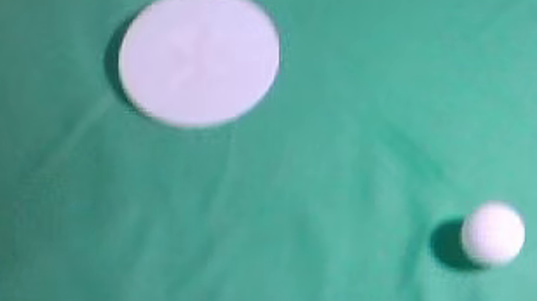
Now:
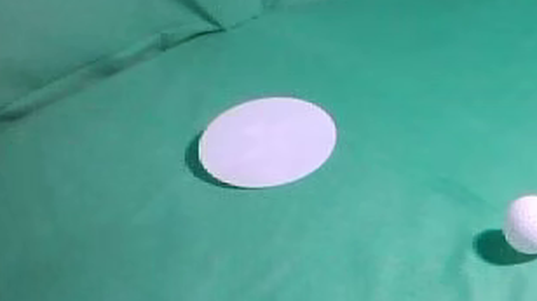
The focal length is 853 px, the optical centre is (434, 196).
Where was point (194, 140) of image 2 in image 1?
[113, 42]
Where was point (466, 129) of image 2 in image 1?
[430, 53]
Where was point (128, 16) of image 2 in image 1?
out of view
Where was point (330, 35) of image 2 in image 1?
out of view
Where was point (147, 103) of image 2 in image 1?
out of view
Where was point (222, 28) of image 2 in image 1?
out of view
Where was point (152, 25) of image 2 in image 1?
out of view
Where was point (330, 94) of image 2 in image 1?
out of view
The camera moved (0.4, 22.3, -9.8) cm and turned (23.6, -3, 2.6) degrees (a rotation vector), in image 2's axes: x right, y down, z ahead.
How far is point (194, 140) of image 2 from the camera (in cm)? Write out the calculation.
Match in image 1: (113, 42)
Lens distortion: small
With the camera's turn undone = (113, 42) rotated by (-23.6, 3, -2.6) degrees = (161, 412)
Disparity in y = 412 - 140 = 272 px
Pixels from centre = 412 - 196 = 216 px
Depth = (focal length * move down - pixels from centre * move ahead) / disparity = (853 * 22.3 - 216 * (-9.8)) / 272 = (19021.9 - (-2116.8)) / 272 = 21138.7 / 272 = 77.7 cm
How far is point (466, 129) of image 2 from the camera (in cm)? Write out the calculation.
Match in image 1: (430, 53)
Lens distortion: small
With the camera's turn undone = (430, 53) rotated by (-23.6, 3, -2.6) degrees = (477, 409)
Disparity in y = 409 - 129 = 280 px
Pixels from centre = 409 - 196 = 213 px
Depth = (focal length * move down - pixels from centre * move ahead) / disparity = (853 * 22.3 - 213 * (-9.8)) / 280 = (19021.9 - (-2087.4)) / 280 = 21109.3 / 280 = 75.4 cm
